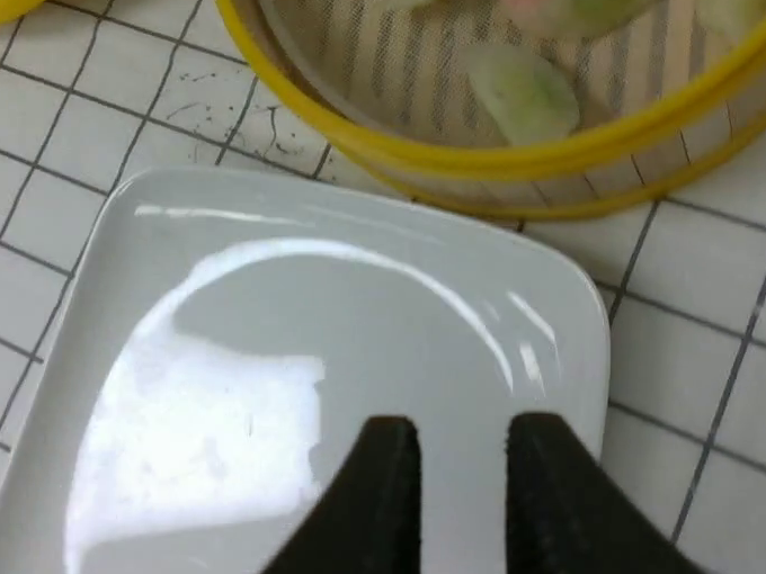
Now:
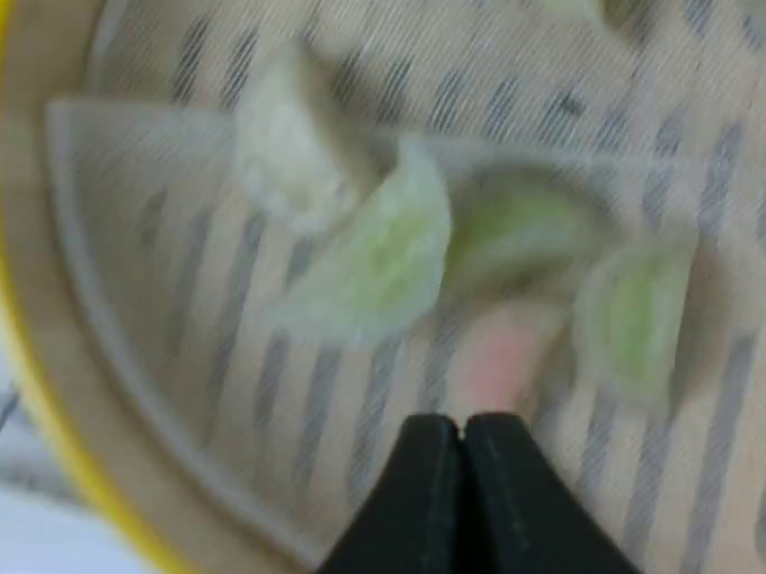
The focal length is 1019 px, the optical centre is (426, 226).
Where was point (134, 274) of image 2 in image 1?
[296, 6]
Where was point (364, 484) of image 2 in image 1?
[445, 106]
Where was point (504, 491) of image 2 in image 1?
on the gripper
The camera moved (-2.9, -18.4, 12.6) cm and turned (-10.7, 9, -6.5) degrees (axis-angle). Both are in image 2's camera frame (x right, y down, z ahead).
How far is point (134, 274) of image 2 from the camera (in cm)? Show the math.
Match in image 1: (296, 6)
Lens distortion: small
With the camera's turn undone = (296, 6) rotated by (10.7, -9, 6.5) degrees = (155, -240)
Parallax in y = -240 − 274 = -514 px
Pixels from centre = -240 − 226 = -466 px
Depth = (focal length × move down − pixels from centre × move ahead) ÷ parallax = (1019 × (-18.4) − (-466) × 12.6) ÷ (-514) = (-18749.6 − (-5871.6)) ÷ (-514) = -12878 ÷ (-514) = 25.1 cm
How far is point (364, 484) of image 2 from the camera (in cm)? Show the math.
Match in image 1: (445, 106)
Lens distortion: small
With the camera's turn undone = (445, 106) rotated by (10.7, -9, 6.5) degrees = (307, -102)
Parallax in y = -102 − 484 = -586 px
Pixels from centre = -102 − 226 = -328 px
Depth = (focal length × move down − pixels from centre × move ahead) ÷ parallax = (1019 × (-18.4) − (-328) × 12.6) ÷ (-586) = (-18749.6 − (-4132.8)) ÷ (-586) = -14616.8 ÷ (-586) = 24.9 cm
